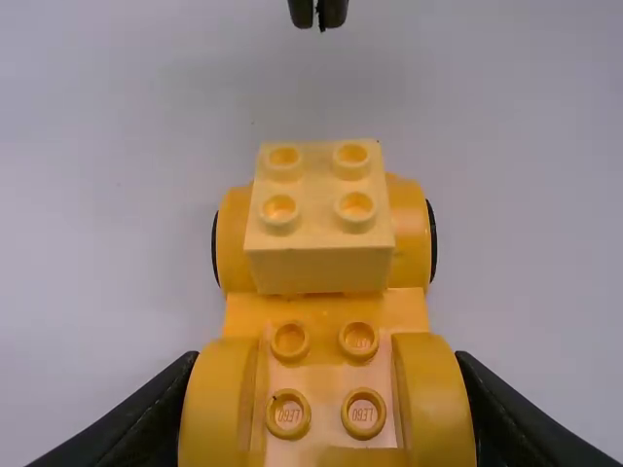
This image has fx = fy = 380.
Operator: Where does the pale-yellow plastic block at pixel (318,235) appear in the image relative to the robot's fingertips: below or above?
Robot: above
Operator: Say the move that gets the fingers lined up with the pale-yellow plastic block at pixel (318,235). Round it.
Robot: left by 0 centimeters; up by 4 centimeters
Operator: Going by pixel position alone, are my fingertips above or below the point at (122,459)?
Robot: above
